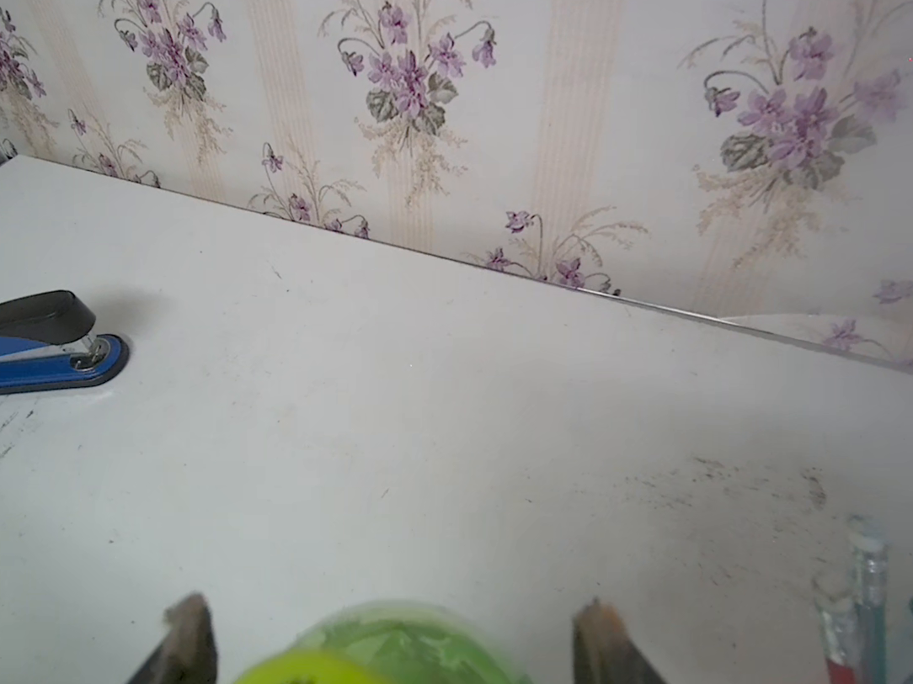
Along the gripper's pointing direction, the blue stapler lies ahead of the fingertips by 0.261m.
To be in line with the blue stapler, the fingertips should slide 0.239m left.
